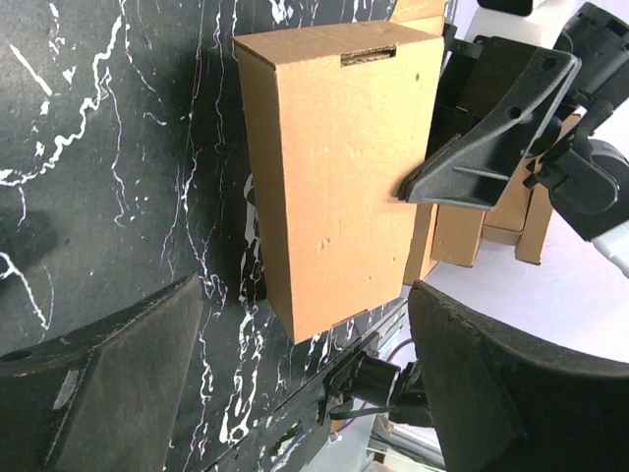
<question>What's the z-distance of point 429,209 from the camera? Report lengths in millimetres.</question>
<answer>Close to 528 millimetres.</answer>
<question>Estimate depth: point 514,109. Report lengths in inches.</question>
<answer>It's about 9.0 inches away.</answer>
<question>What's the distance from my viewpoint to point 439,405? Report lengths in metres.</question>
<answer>It's roughly 0.111 metres from the lens.</answer>
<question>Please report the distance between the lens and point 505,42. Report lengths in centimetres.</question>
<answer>Roughly 24.9 centimetres from the viewpoint.</answer>
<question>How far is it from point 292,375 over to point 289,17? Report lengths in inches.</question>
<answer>The distance is about 12.1 inches.</answer>
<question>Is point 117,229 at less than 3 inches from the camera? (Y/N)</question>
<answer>N</answer>
